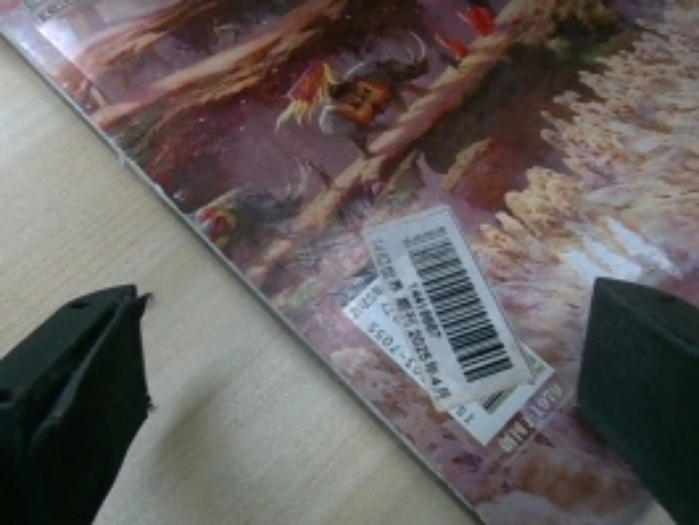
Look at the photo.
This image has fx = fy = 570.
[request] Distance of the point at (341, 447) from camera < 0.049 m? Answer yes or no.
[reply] No
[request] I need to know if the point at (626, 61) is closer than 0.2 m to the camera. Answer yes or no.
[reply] Yes
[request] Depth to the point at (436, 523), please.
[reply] 0.099 m
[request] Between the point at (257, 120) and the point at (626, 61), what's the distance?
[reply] 0.089 m
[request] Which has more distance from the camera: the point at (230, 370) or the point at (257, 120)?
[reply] The point at (257, 120)
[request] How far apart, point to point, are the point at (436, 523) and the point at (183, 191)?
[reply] 0.084 m
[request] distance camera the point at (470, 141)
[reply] 0.131 m
